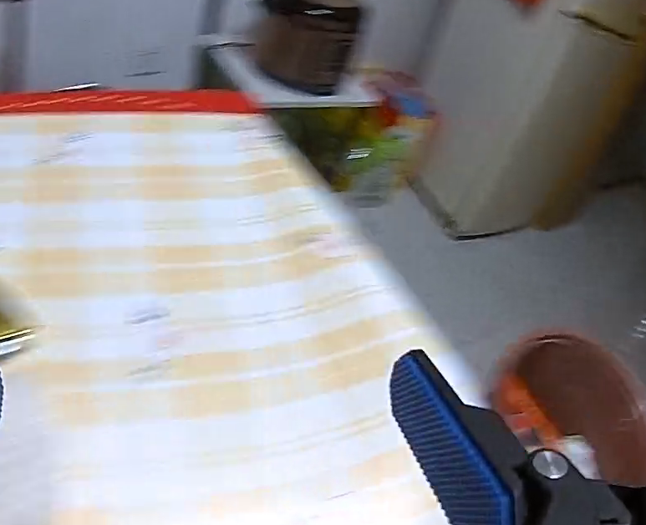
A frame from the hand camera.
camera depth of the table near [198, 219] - 0.4 m
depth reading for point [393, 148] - 1.6 m
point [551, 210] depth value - 1.9 m
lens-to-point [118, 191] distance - 0.4 m
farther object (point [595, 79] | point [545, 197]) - point [545, 197]
